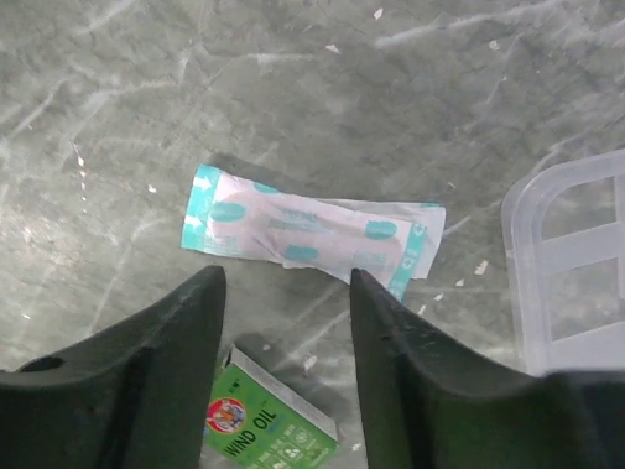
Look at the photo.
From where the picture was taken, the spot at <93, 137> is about 6.7 in away.
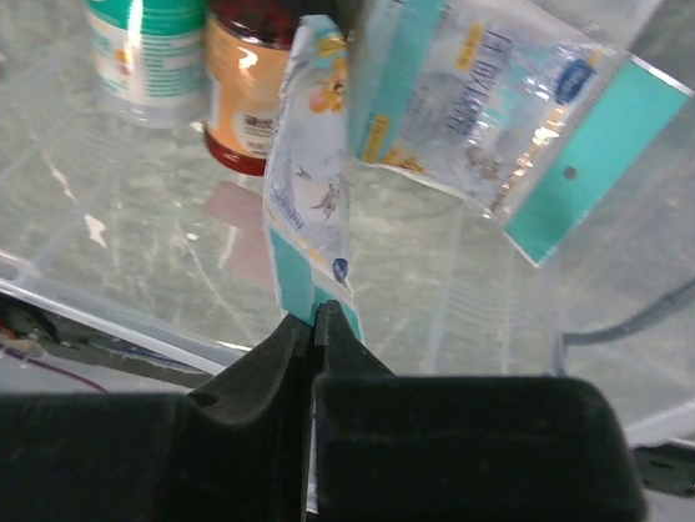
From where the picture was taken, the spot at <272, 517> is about 2.7 in away.
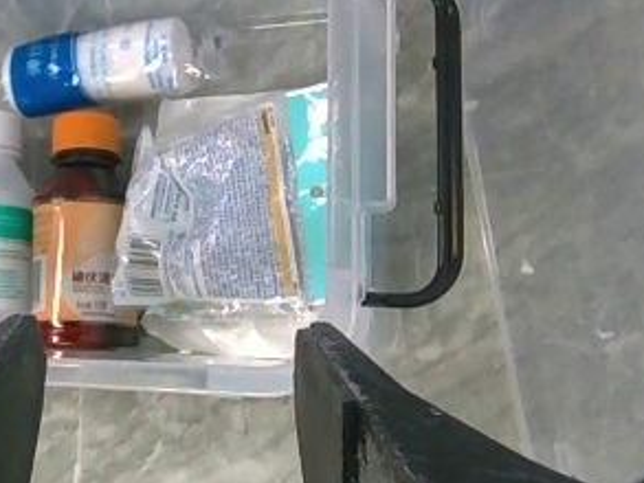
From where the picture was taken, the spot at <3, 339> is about 5.0 in away.
